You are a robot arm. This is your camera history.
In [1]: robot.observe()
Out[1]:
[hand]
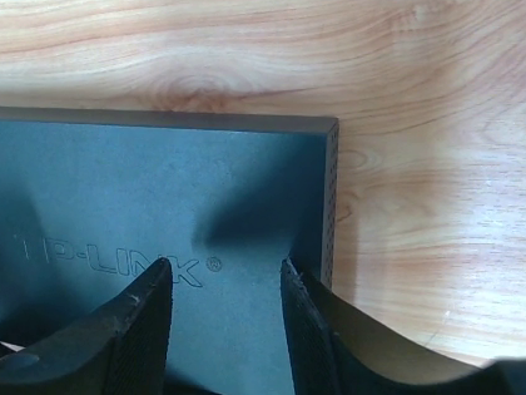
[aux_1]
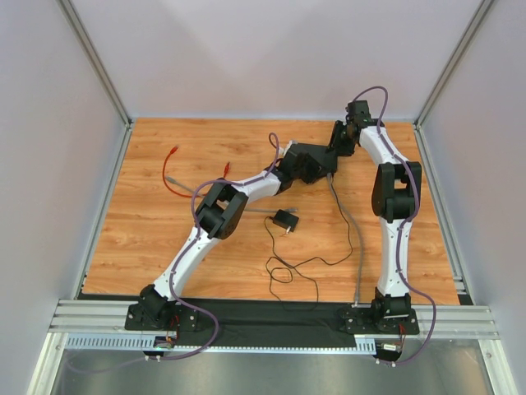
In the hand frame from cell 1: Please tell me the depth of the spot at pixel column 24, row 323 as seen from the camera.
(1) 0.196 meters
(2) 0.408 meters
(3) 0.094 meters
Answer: 1
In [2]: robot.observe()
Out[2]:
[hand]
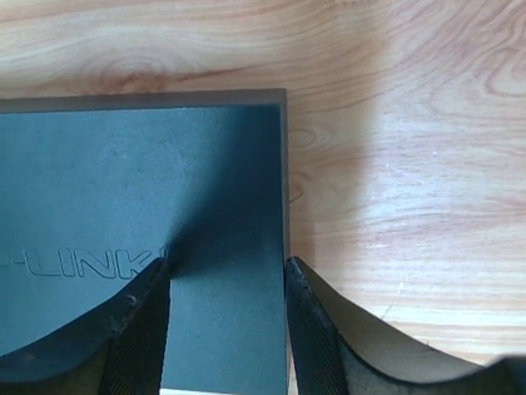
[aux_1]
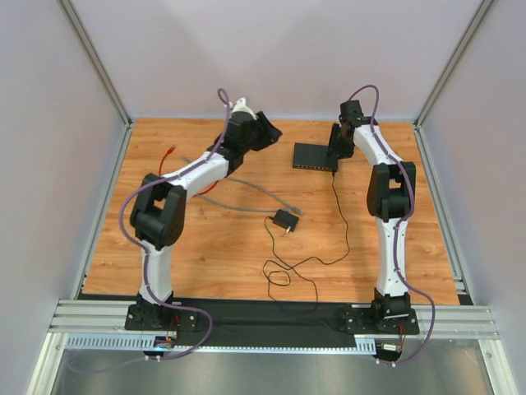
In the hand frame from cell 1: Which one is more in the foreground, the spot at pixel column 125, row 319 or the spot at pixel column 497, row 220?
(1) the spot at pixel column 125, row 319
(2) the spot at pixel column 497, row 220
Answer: 1
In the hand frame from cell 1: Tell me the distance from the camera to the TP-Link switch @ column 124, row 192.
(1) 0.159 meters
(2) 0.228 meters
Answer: 1
